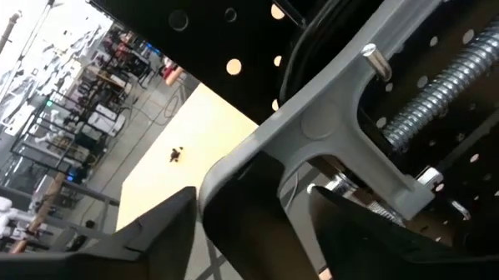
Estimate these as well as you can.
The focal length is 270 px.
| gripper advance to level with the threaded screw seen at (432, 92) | 8 mm |
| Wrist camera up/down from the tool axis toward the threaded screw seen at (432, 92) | Up |
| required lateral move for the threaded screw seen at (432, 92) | Right |
